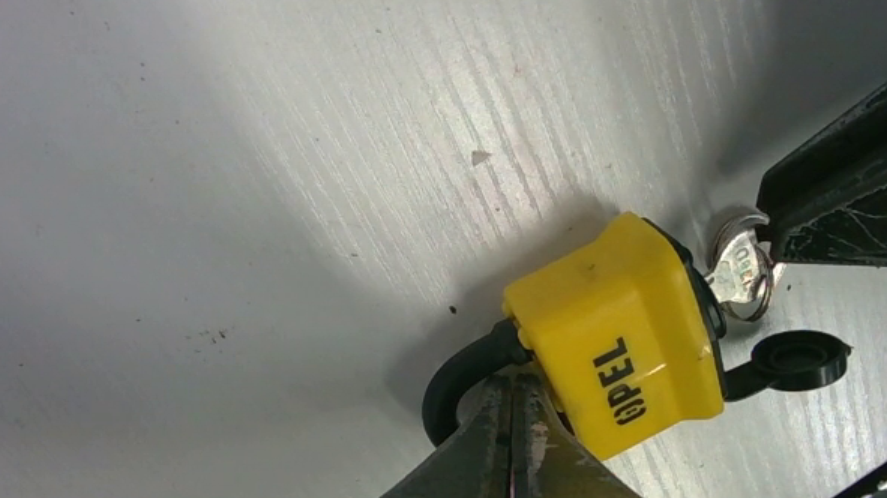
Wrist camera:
the yellow plastic-cased padlock real width: 3.4 cm
distance camera to the yellow plastic-cased padlock: 12.7 cm
